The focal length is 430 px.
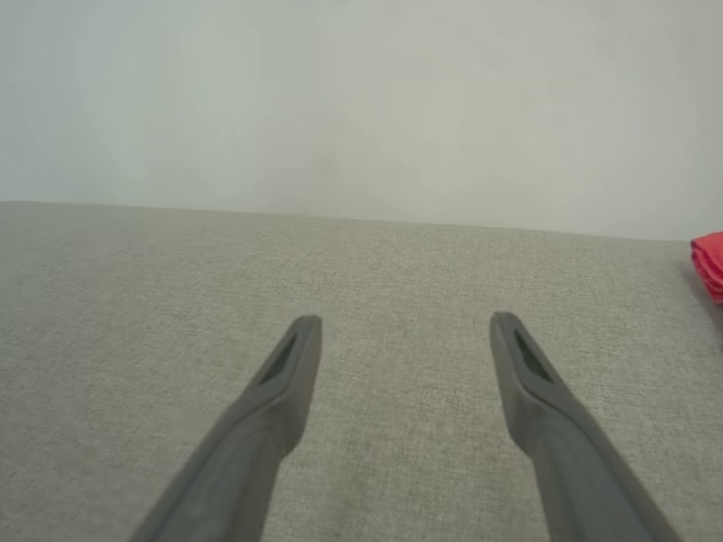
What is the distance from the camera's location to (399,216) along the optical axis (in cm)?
51.8

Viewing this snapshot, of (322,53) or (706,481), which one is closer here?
(706,481)

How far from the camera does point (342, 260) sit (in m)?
0.295

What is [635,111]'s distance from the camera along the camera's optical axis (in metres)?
0.389

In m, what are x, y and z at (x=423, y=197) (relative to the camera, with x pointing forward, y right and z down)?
(0.497, 0.073, -0.086)

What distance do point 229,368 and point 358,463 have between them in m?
0.083

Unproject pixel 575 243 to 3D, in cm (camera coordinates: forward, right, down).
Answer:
(29.9, 15.8, -2.1)

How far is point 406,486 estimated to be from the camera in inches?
5.66

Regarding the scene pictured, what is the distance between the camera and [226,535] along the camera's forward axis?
61 millimetres

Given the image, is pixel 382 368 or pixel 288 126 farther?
pixel 288 126

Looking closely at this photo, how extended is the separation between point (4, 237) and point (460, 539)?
421 mm

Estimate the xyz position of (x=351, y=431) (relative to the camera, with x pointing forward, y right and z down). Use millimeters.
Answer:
(166, -4, 64)

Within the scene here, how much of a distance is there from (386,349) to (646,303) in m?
0.153

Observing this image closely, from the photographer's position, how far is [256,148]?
1.766ft

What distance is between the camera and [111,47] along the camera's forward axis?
53.9cm

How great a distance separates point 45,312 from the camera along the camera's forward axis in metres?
0.263

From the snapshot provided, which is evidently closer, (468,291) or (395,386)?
(395,386)

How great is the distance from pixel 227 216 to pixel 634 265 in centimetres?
32.7

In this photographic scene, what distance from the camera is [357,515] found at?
137mm

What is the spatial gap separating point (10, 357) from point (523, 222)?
444 mm

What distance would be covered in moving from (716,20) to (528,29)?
0.525 feet

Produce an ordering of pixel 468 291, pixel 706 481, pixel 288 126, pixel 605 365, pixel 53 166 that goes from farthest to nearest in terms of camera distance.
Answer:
pixel 53 166
pixel 288 126
pixel 468 291
pixel 605 365
pixel 706 481

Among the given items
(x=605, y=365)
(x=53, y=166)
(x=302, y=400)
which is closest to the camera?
(x=302, y=400)
